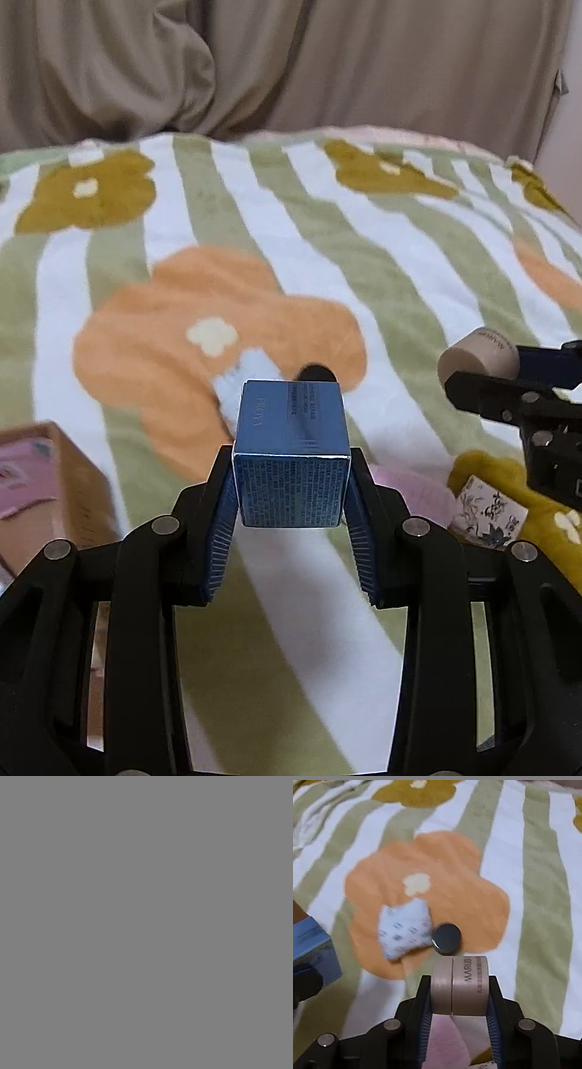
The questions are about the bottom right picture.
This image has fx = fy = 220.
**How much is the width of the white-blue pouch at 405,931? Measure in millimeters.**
About 67 mm.

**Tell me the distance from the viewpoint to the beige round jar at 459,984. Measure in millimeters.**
About 104 mm.

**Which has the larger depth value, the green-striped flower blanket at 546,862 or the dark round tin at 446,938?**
The green-striped flower blanket.

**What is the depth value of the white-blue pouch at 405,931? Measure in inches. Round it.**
About 10 in.

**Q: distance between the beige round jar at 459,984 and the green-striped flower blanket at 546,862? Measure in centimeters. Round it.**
About 31 cm.

